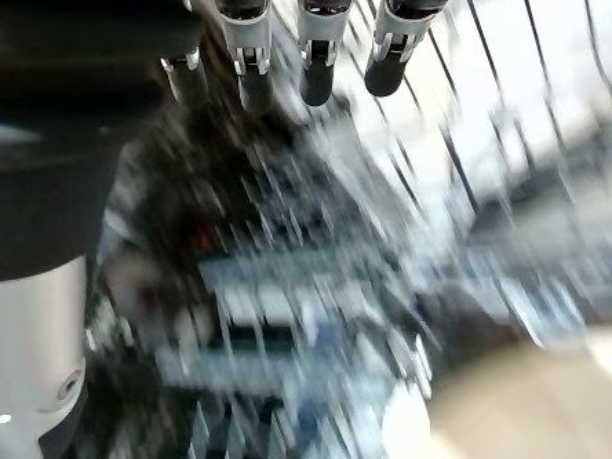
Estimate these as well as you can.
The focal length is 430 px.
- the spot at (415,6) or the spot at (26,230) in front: the spot at (26,230)
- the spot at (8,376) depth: 6.8cm
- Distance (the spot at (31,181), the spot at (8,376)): 3.7cm
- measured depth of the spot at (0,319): 6.4cm
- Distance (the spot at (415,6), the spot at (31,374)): 12.4cm
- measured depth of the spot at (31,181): 5.1cm
